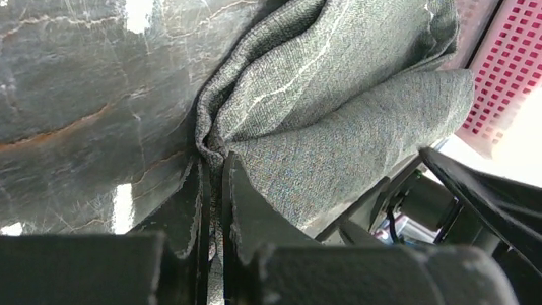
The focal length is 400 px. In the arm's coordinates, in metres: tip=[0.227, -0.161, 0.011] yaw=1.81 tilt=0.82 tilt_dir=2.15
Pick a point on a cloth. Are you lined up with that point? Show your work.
Cloth: at (331, 90)
Where the gripper would land if lowered vertically: (203, 152)
Offset right in the picture ≈ 0.090 m
Offset up in the picture ≈ -0.013 m (as if seen from straight overhead; perspective puts the point's pixel above the landing spot)
Picture right, in the arm's axes = (cos(yaw), sin(yaw)) = (cos(1.81), sin(1.81)) = (-0.237, 0.972)
Picture up, in the arm's axes = (-sin(yaw), cos(yaw)) = (-0.972, -0.237)
Move = offset right × picture right + offset up × picture up = 0.090 × (-0.237, 0.972) + (-0.013) × (-0.972, -0.237) = (-0.009, 0.091) m
Target = tip + move = (0.227, -0.161) + (-0.009, 0.091) = (0.218, -0.070) m
Distance to move = √((-0.009)² + 0.091²) = 0.091 m
Lined up (within 0.02 m)? 0.091 ≥ 0.02, so no
